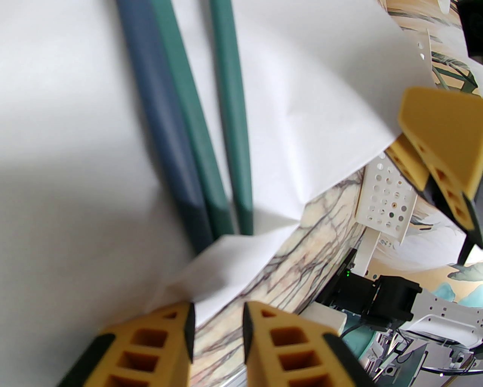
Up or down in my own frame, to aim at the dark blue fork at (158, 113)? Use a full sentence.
Seen from the hand camera, aiming at the dark blue fork at (158, 113) calls for a shift up.

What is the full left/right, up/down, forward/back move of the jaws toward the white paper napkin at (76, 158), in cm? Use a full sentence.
Relative to the jaws and in their own frame, the white paper napkin at (76, 158) is 2.7 centimetres left, 6.5 centimetres up and 1.3 centimetres back.

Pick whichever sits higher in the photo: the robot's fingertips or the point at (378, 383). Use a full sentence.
In the photo, the robot's fingertips appear higher than the point at (378, 383).

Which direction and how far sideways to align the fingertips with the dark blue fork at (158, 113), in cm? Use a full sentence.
Lining my fingers up with the dark blue fork at (158, 113) takes a sideways move of 0.9 centimetres left.

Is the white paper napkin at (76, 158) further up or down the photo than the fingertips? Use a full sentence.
In the photo, the white paper napkin at (76, 158) appears further up.

